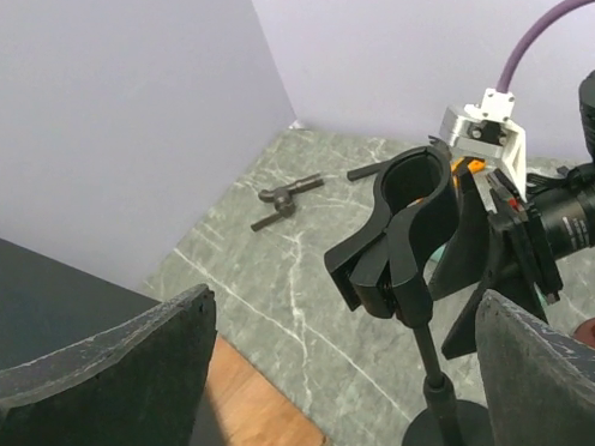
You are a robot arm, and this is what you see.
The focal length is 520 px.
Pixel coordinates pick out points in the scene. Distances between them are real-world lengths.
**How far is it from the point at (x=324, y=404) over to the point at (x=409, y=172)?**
35.3 centimetres

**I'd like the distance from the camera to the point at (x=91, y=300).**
59.2 centimetres

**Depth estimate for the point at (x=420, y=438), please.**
48.8 centimetres

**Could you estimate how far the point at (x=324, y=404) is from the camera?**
56.5 centimetres

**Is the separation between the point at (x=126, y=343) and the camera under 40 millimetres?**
no

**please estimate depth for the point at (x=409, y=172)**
30.0 centimetres

